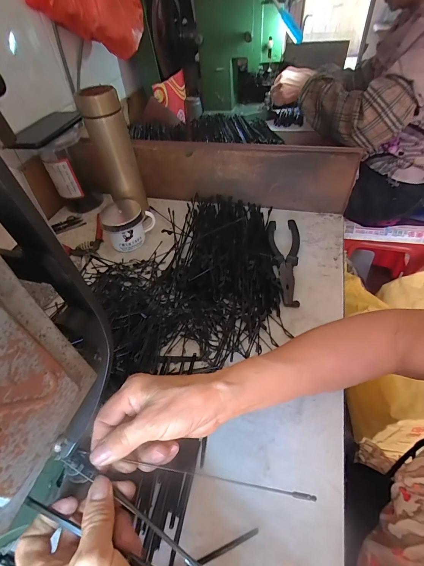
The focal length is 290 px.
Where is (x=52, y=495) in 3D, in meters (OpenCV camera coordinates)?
(-0.143, 0.191, 0.261)

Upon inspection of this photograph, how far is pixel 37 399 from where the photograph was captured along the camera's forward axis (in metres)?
0.150

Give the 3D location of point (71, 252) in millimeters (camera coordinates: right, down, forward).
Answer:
(-253, -54, 524)

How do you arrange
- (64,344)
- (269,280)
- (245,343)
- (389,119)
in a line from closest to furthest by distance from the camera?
(64,344) < (245,343) < (269,280) < (389,119)

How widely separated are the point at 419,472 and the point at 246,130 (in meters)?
0.808

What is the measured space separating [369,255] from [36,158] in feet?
4.552

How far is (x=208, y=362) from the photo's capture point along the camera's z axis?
0.364 m

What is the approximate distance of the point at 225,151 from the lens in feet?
1.721

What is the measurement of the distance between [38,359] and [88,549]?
0.127 m

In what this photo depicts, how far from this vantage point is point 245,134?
0.787 meters

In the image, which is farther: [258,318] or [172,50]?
[172,50]

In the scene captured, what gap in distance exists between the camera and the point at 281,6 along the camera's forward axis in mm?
664

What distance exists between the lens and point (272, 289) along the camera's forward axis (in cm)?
41.1

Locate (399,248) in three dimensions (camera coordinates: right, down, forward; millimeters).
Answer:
(596, -111, 925)

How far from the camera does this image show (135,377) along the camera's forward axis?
0.825 ft

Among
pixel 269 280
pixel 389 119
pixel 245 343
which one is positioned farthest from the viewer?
pixel 389 119

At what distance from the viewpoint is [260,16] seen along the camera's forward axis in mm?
702

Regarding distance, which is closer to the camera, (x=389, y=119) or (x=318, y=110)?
(x=389, y=119)

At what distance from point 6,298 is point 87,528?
0.165m

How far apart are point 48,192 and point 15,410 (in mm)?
589

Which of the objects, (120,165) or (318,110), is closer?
(120,165)

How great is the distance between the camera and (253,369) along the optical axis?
25.8 centimetres

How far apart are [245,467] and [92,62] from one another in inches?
33.69
